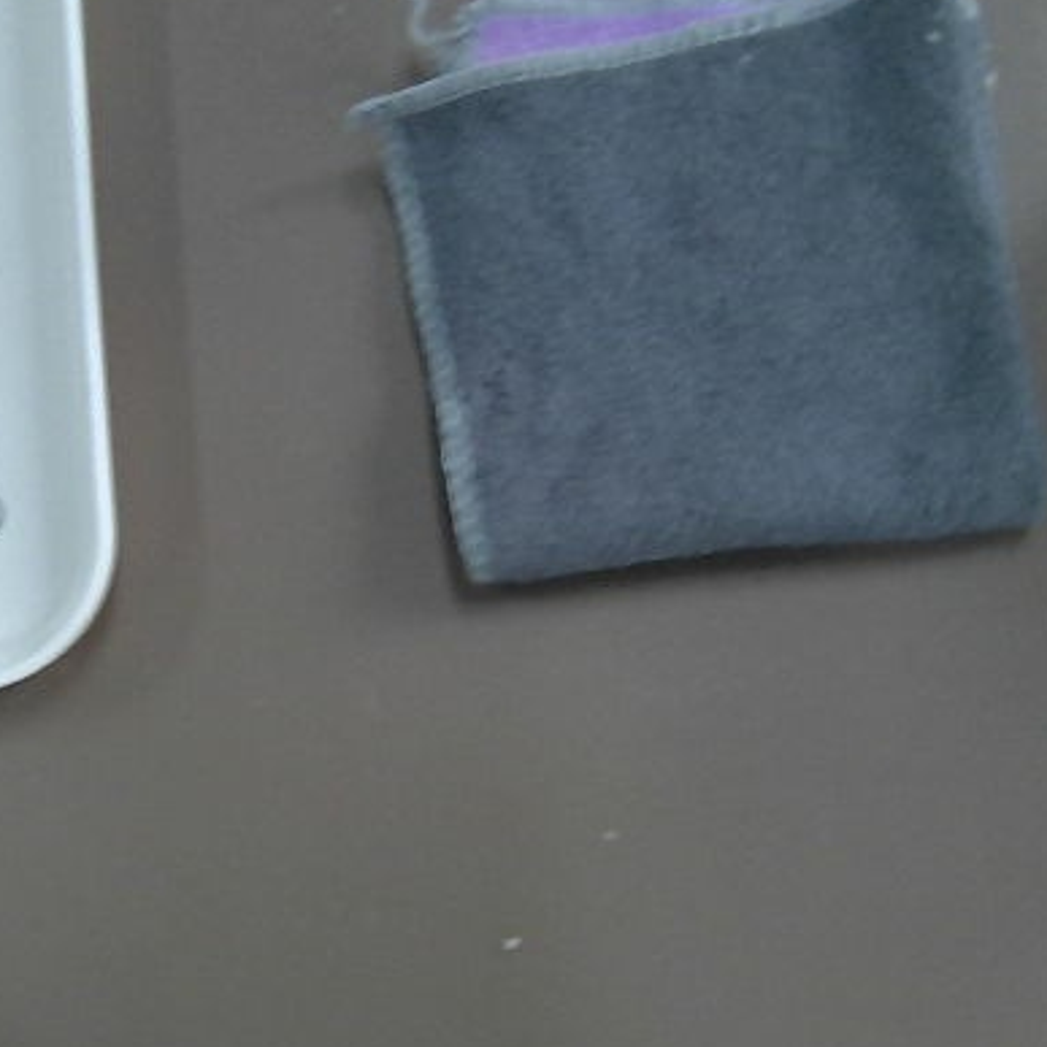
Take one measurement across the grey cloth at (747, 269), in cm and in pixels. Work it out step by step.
Physical span ≈ 12.4 cm
Edges: (414, 310), (1002, 238)
Span in pixels = sqrt((1002 - 414)^2 + (310 - 238)^2) = 592 px
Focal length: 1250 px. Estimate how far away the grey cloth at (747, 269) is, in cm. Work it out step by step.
Depth = focal length * physical span / span in pixels = 1250 * 12.4 / 592 = 26.2 cm
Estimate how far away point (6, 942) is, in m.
0.280
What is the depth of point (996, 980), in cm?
25.8
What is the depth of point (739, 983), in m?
0.263
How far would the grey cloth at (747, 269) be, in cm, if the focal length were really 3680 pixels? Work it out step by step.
Depth = focal length * physical span / span in pixels = 3680 * 12.4 / 592 = 77.1 cm
